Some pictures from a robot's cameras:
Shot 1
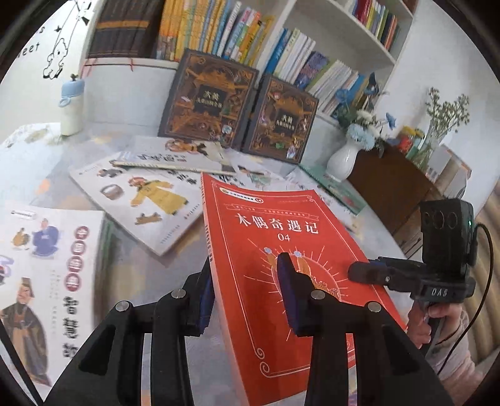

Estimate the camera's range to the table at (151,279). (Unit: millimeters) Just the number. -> 178
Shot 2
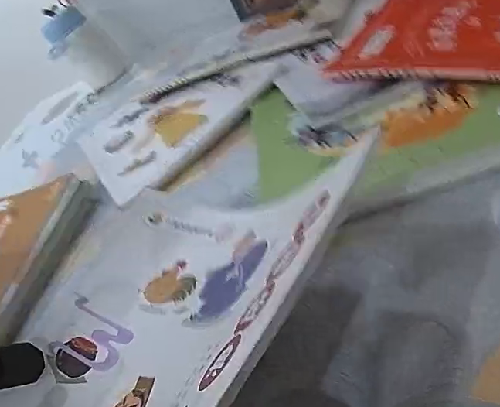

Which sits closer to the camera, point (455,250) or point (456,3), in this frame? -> point (455,250)
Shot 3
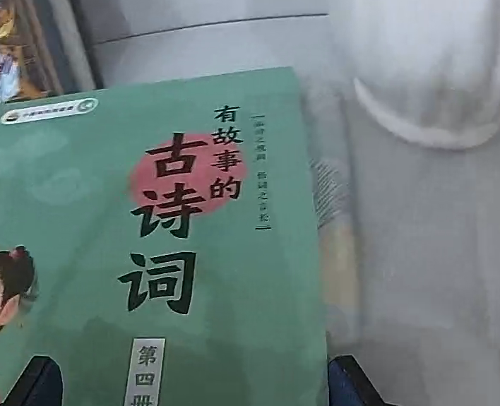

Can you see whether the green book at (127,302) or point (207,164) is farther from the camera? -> point (207,164)
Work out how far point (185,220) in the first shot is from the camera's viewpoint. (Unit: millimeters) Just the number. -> 245
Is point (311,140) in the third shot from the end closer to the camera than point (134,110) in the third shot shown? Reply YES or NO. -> NO
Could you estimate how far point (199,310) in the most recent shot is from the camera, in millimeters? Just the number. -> 137
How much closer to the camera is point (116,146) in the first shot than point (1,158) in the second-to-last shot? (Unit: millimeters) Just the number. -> 458
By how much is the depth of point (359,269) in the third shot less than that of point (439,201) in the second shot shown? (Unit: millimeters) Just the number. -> 75
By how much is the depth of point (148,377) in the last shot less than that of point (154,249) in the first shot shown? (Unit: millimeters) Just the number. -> 70
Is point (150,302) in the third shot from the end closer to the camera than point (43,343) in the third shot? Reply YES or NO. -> NO
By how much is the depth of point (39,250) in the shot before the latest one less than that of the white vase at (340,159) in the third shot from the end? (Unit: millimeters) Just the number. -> 262
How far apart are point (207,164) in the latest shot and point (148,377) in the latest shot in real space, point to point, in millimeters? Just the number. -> 88
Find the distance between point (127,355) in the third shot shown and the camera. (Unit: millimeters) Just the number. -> 130
